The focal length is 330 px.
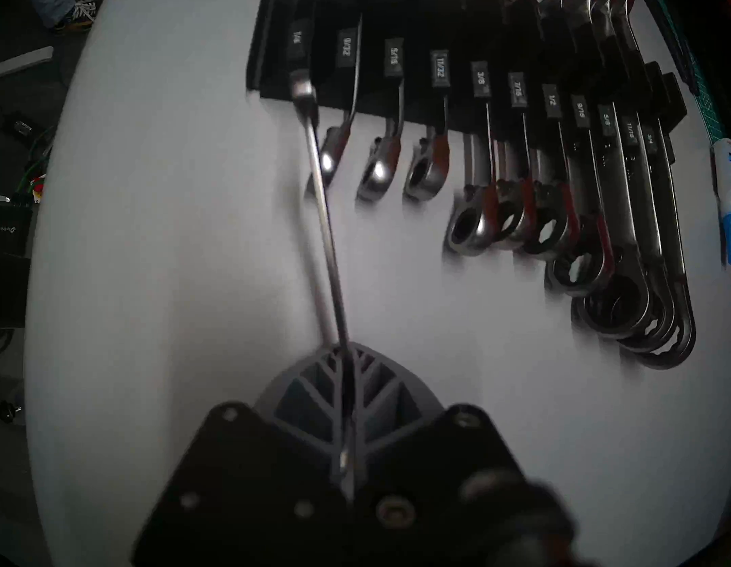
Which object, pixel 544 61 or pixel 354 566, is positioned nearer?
pixel 354 566

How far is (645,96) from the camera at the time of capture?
137mm

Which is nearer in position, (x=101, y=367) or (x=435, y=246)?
(x=101, y=367)

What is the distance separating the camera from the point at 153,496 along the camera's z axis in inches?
3.98

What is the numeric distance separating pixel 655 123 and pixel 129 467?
288 mm

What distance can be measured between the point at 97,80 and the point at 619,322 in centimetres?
24.0

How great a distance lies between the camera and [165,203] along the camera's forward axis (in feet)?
0.36

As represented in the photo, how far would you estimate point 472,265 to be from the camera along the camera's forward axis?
14.1cm

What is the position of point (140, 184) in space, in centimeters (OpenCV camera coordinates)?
(-8.2, -3.5, 10.9)

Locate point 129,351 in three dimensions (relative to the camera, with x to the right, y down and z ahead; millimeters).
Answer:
(-80, 24, 104)

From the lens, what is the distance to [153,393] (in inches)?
4.12

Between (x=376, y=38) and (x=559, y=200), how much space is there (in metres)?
0.10

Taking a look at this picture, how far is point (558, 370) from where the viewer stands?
5.81 inches

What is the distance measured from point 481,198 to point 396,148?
37 mm

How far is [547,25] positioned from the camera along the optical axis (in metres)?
0.12

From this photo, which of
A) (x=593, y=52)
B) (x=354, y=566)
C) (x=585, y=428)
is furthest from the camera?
(x=585, y=428)

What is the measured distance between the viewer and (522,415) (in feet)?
0.46

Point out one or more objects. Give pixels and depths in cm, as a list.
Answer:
- wrench (325, 227): 10.6 cm
- rack (275, 43): 11.3 cm
